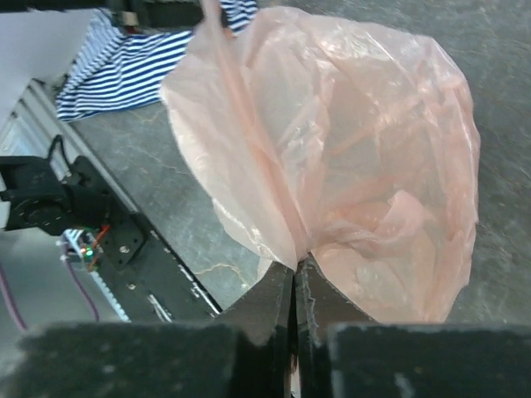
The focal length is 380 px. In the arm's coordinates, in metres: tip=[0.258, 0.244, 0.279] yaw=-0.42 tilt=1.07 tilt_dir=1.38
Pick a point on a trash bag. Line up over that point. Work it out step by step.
Trash bag: pixel (341, 149)
Where the gripper would land: (399, 261)
Error right in the picture: about 0.008 m, ignoring height (the point only appears left of the landing spot because of the viewpoint)
Error up in the picture: about 0.053 m
Picture right, in the arm's axes = (cos(yaw), sin(yaw)) = (cos(-0.42), sin(-0.42)) = (0.913, -0.408)
Picture up, in the arm's axes = (-sin(yaw), cos(yaw)) = (0.408, 0.913)
Move = error right * picture right + error up * picture up = 0.008 * (0.913, -0.408) + 0.053 * (0.408, 0.913) = (0.029, 0.045) m
Goal = tip + move = (0.258, 0.244) + (0.029, 0.045) = (0.287, 0.289) m
Length of the move = sqrt(0.029^2 + 0.045^2) = 0.054 m
Already lined up (within 0.02 m)? 0.054 >= 0.02, so no
